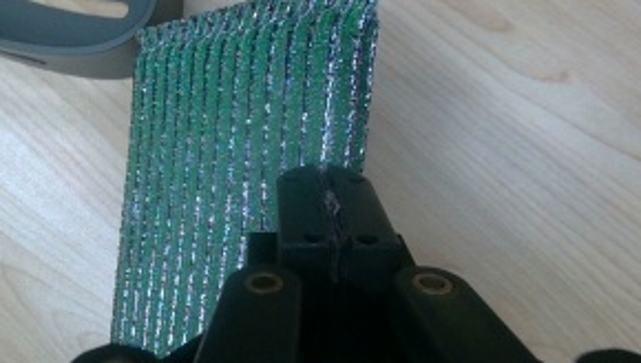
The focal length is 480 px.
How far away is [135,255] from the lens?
16.1cm

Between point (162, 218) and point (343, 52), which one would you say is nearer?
point (343, 52)

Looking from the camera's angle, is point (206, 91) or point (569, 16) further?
point (569, 16)

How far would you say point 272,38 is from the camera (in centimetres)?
12.8

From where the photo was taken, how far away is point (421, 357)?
0.210 feet

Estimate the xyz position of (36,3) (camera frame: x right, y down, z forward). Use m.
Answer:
(-0.125, -0.078, 0.199)

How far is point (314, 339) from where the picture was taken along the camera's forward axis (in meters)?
0.08

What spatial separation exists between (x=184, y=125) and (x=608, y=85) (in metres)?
0.19

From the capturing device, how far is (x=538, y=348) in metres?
0.22

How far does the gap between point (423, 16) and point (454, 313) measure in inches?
6.94

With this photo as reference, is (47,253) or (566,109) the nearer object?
(47,253)

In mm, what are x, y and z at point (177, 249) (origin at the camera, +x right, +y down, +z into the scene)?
(-46, 22, 151)

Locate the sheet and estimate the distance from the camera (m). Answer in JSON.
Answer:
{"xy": [255, 142], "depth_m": 0.132}

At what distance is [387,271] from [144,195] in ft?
0.35

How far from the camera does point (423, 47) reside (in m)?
0.22

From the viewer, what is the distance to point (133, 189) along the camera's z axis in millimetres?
163

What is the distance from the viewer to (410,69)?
0.22m

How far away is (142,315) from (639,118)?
0.738 feet
